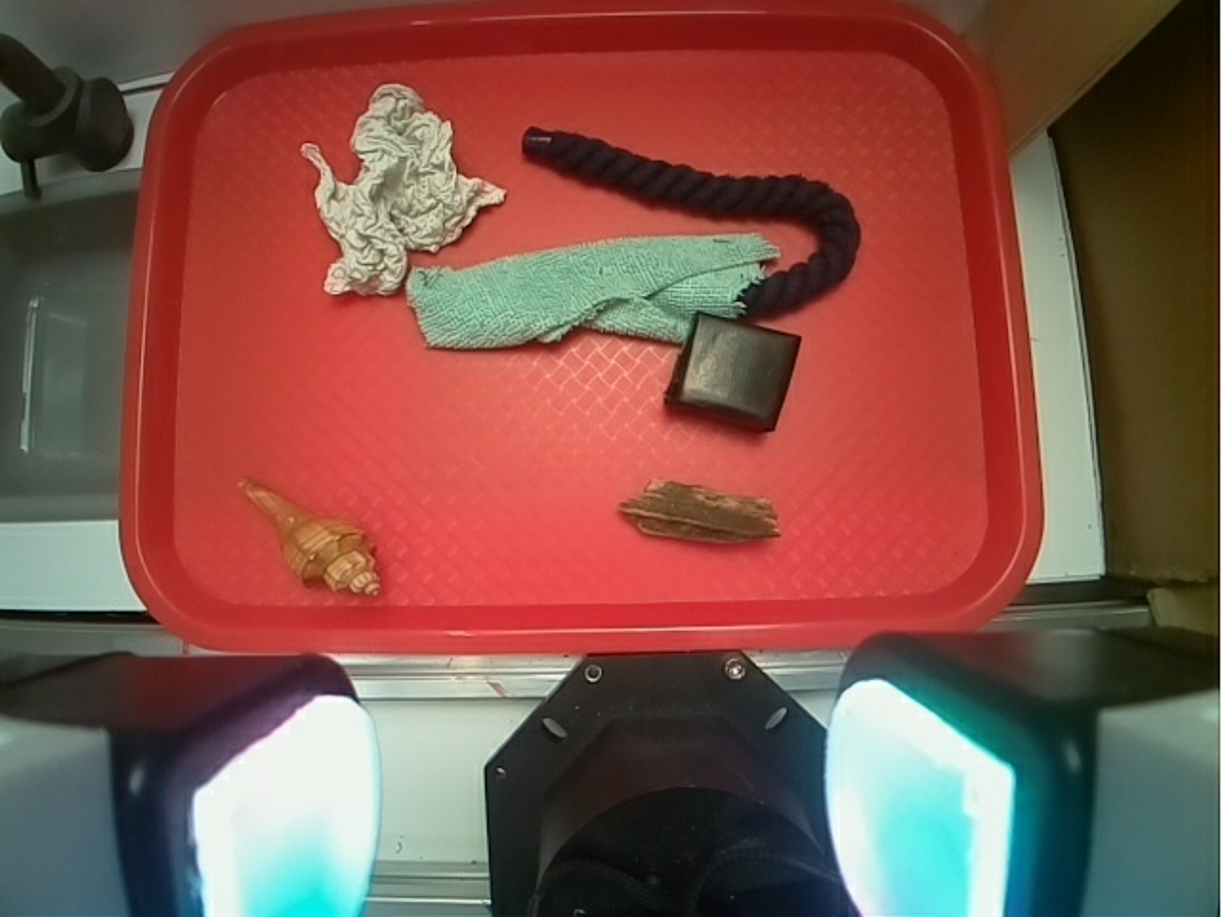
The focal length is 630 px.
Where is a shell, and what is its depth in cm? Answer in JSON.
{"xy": [316, 543], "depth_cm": 24.9}
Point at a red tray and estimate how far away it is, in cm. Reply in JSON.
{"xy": [518, 442], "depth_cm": 27.5}
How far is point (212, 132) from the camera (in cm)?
28.7
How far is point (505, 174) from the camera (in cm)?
28.2
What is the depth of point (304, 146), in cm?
28.2
